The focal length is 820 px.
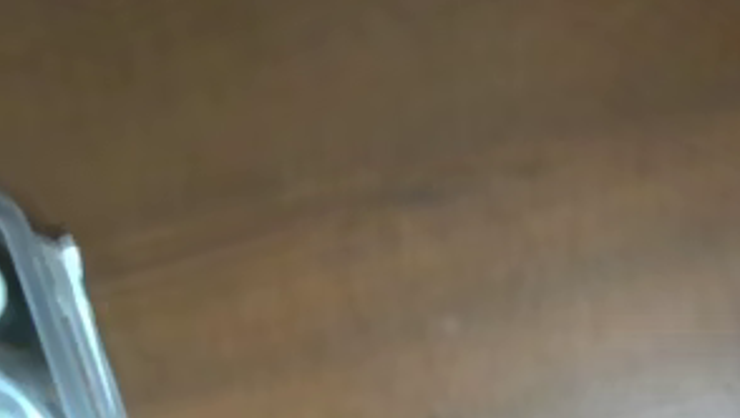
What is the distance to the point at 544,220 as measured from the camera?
0.41 metres

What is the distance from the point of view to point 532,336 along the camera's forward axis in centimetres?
40.3

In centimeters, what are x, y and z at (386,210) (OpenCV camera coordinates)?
(0.7, 0.1, 40.3)

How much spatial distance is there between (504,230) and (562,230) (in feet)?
0.09

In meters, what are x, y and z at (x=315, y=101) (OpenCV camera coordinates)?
(-0.028, -0.052, 0.406)

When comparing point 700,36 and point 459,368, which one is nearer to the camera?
point 459,368

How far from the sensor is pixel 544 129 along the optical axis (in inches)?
16.28

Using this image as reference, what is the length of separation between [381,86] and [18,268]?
19.8 centimetres

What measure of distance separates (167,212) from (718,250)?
26.7 cm

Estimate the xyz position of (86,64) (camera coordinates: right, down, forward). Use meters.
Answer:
(-0.142, -0.073, 0.400)

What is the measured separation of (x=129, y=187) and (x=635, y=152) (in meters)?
0.25

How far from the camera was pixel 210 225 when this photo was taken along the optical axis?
1.299 feet

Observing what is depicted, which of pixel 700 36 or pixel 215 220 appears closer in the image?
pixel 215 220

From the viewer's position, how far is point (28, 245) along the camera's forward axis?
0.958 ft

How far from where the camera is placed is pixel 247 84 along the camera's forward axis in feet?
1.33

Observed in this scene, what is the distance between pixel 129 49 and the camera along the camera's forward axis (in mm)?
402

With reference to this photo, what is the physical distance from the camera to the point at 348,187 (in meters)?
0.40

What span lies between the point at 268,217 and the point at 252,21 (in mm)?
98

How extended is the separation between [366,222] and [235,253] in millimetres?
65

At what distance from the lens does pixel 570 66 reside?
41.8cm
